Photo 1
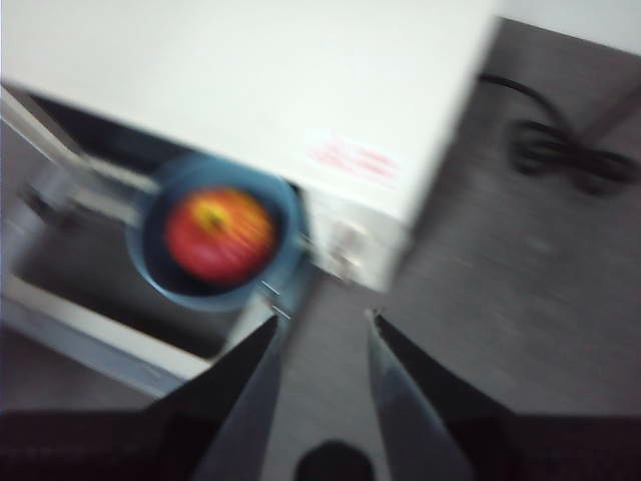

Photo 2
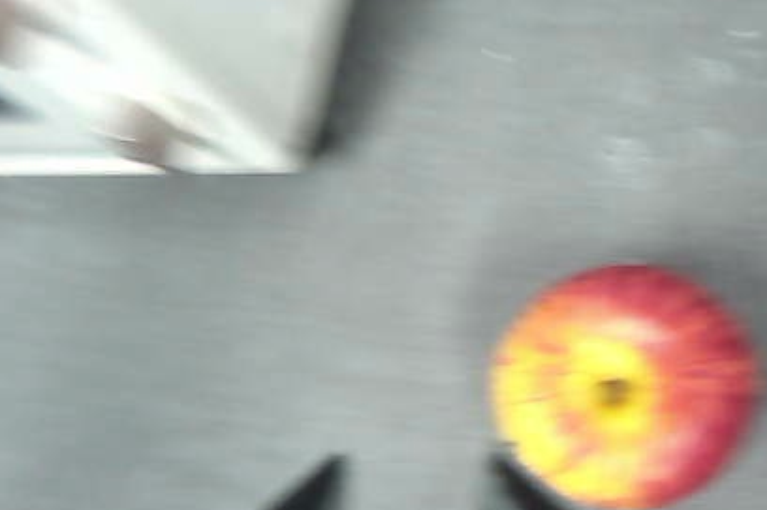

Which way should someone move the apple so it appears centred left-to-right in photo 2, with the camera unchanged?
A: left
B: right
A
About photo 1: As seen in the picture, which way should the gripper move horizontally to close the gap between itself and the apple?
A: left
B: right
A
